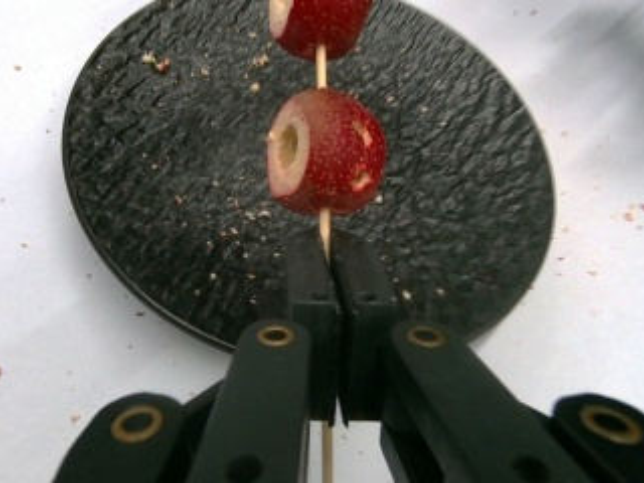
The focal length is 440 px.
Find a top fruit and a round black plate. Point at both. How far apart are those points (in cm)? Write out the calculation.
Top fruit: pixel (310, 23), depth ~ 10.3 cm
Round black plate: pixel (186, 224), depth ~ 16.7 cm
Offset in the image plane ~ 6.2 cm
Depth offset = 16.7 - 10.3 = 6.4 cm
Total distance = sqrt(offset in the image plane**2 + depth offset**2) = sqrt(6.2**2 + 6.4**2) = 8.9 cm
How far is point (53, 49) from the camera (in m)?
0.216
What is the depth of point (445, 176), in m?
0.199
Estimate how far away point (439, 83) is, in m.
0.223
